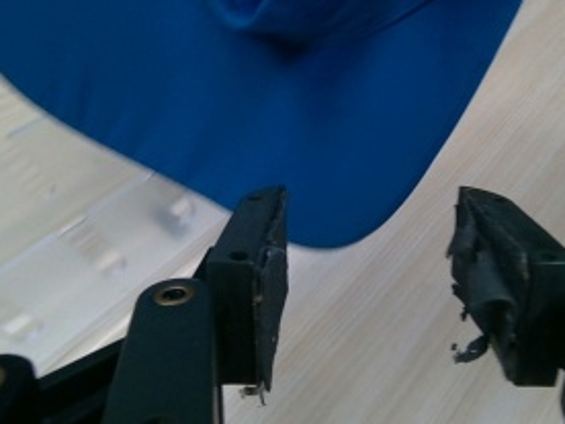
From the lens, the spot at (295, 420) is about nineteen centimetres away.
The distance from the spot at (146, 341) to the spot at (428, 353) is seventeen centimetres.
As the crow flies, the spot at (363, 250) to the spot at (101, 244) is twelve centimetres.
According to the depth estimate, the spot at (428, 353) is twenty centimetres from the camera.
